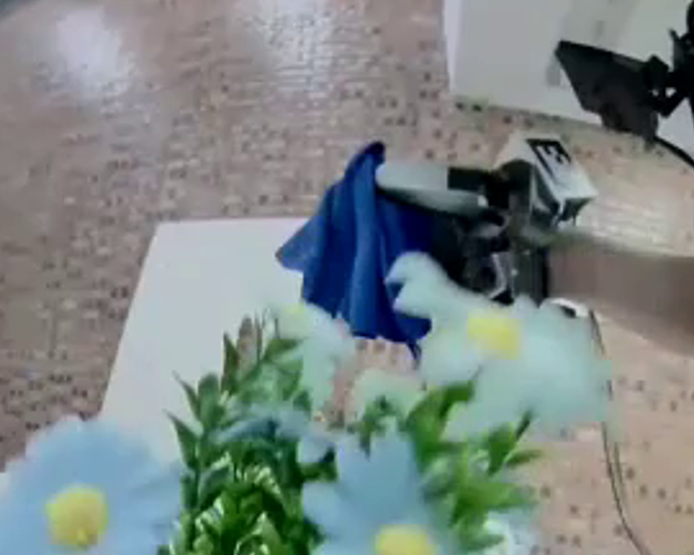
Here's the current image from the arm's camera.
What's nearer the camera in this picture, the point at [248, 296] or the point at [199, 119]?
=> In this photo, of the point at [248, 296] and the point at [199, 119], the one closer to the camera is the point at [248, 296].
In the actual world, the point at [186, 88] is how far from the point at [199, 119]?
=> The 3D distance between the point at [186, 88] and the point at [199, 119] comes to 1.0 feet.
Answer this for the image: the point at [80, 335] closer to the camera than the point at [186, 88]? (Y/N)
=> Y
Range to the point at [127, 104]?
=> The depth at the point at [127, 104] is 7.5 feet.
Distance of the point at [160, 109] from the lens?
=> The point at [160, 109] lies at roughly 7.3 feet from the camera.
